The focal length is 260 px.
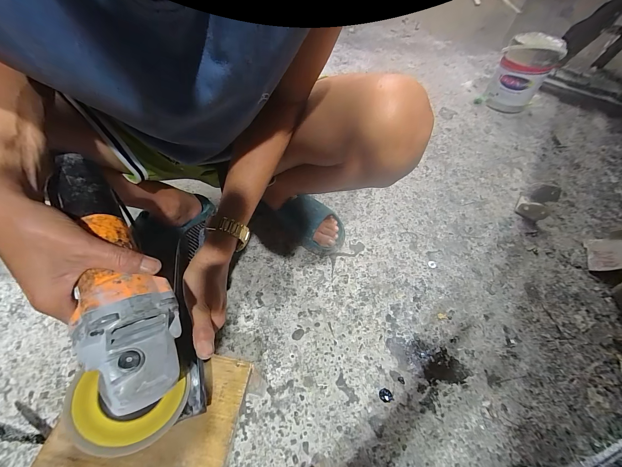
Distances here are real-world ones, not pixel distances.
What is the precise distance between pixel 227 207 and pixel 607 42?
2.383 metres

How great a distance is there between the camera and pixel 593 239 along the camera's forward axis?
752 millimetres

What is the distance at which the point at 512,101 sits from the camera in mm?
1147

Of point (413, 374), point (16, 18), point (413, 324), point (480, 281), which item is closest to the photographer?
point (16, 18)

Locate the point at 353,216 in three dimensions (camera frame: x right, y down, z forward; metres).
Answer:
(0.113, -0.046, 0.705)

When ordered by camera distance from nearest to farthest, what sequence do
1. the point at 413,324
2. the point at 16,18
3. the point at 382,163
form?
the point at 16,18 → the point at 382,163 → the point at 413,324

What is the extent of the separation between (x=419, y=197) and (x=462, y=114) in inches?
24.21

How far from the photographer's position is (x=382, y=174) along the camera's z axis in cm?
30.8

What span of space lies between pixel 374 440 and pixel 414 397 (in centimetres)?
9.8

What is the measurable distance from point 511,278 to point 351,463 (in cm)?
54.2

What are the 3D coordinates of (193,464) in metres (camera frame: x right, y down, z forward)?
(-0.113, 0.222, 0.254)

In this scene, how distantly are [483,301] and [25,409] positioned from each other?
865 mm

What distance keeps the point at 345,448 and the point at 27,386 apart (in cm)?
53.7

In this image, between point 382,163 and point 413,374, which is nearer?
point 382,163

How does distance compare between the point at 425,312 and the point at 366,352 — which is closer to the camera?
the point at 366,352

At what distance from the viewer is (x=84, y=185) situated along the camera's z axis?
27.3 cm

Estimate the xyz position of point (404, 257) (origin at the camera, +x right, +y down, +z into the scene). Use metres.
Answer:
(0.225, 0.059, 0.637)

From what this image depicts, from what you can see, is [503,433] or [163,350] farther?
[503,433]

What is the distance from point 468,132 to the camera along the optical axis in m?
1.039

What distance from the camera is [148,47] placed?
0.661ft

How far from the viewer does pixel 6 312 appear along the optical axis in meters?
0.510

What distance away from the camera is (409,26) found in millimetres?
1659

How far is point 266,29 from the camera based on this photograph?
206 millimetres
